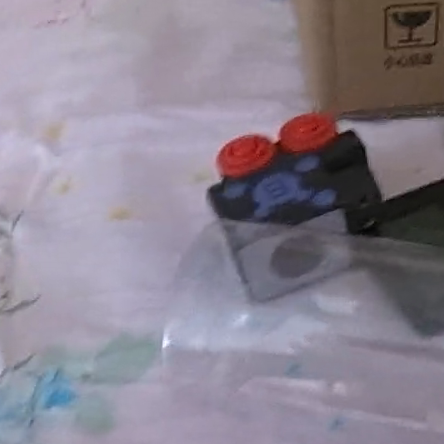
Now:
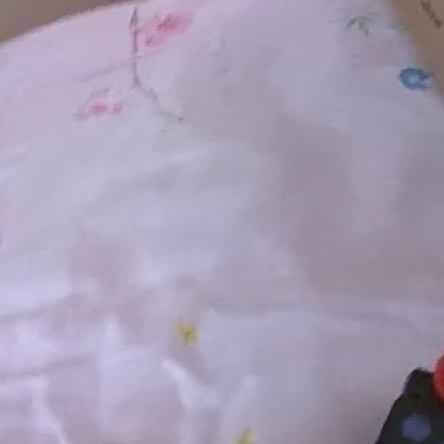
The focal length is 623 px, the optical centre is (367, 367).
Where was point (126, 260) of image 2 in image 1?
[36, 99]
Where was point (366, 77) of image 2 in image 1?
out of view
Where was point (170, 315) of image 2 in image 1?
[51, 124]
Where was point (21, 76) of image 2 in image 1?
[6, 3]
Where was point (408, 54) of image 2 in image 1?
out of view
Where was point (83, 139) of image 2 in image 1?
[35, 38]
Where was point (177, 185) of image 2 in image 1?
[84, 58]
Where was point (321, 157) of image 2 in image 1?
[185, 39]
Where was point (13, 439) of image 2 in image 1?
out of view
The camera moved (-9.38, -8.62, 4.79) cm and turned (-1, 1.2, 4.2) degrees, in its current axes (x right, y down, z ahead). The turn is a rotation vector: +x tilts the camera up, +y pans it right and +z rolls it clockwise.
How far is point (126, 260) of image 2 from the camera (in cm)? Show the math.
Match in image 1: (36, 99)
Lens distortion: too large to triangulate
Depth ≈ 19.8 cm
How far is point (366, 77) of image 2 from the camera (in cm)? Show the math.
Match in image 1: out of view, so can't triangulate
Depth ≈ 25.5 cm
